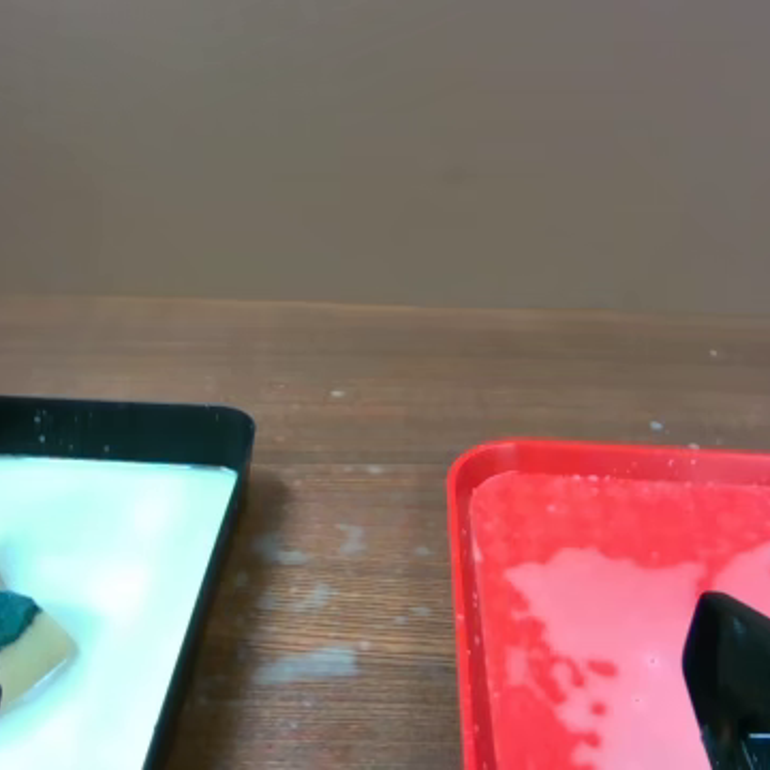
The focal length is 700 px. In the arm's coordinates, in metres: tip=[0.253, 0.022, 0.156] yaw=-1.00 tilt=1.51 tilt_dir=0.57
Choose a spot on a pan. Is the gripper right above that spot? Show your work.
Pan: pixel (148, 578)
Spot straight below the gripper: below the image
Error right in the image ≈ -0.090 m
Error up in the image ≈ 0.174 m
Image right, in the arm's axes = (cos(yaw), sin(yaw)) = (cos(-1.00), sin(-1.00)) = (0.540, -0.841)
Image up, in the arm's axes = (-sin(yaw), cos(yaw)) = (0.841, 0.540)
Move = error right · image right + error up · image up = -0.090 · (0.540, -0.841) + 0.174 · (0.841, 0.540) = (0.098, 0.170) m
Target = tip + move = (0.253, 0.022) + (0.098, 0.170) = (0.351, 0.192) m
Distance to move = √(0.098² + 0.170²) = 0.196 m
Lined up (within 0.02 m)? 0.196 ≥ 0.02, so no
